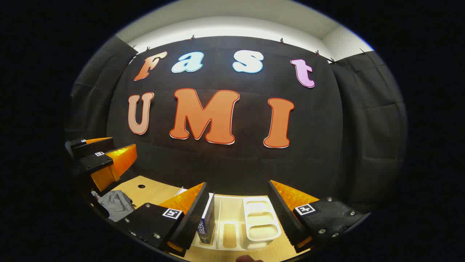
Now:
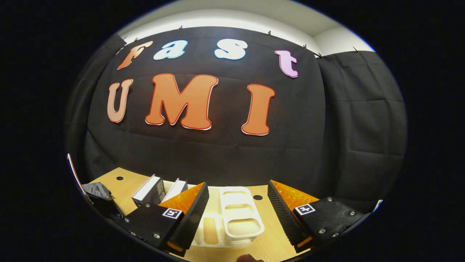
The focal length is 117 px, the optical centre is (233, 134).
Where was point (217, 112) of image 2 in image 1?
[240, 127]
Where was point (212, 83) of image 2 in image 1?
[234, 99]
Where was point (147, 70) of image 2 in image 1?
[167, 83]
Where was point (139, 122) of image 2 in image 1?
[163, 135]
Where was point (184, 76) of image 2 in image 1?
[206, 92]
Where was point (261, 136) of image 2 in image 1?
[281, 149]
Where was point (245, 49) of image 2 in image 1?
[261, 61]
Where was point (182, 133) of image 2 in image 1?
[207, 146]
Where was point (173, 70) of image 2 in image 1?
[194, 85]
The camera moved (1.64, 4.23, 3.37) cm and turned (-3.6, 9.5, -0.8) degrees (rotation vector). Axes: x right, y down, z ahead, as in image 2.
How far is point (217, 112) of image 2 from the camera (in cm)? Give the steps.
Match in image 1: (240, 127)
Lens distortion: small
With the camera's turn undone = (240, 127) rotated by (3.6, -9.5, 0.8) degrees = (221, 119)
Disparity in y = 119 − 112 = 7 px, too small to triangulate
Estimated depth ≈ 55.9 cm
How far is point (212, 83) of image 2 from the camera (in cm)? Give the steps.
Match in image 1: (234, 99)
Lens distortion: too large to triangulate
Estimated depth ≈ 52.5 cm
